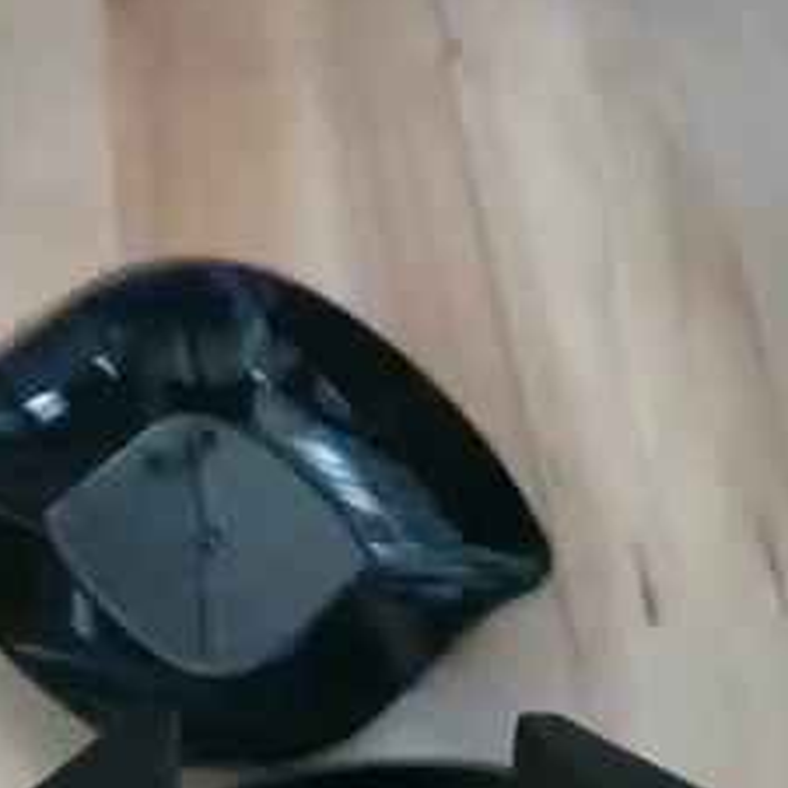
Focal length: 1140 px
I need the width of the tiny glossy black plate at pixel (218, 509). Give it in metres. Something like 0.085m.
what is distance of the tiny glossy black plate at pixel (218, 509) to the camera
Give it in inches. Around 7.4in.
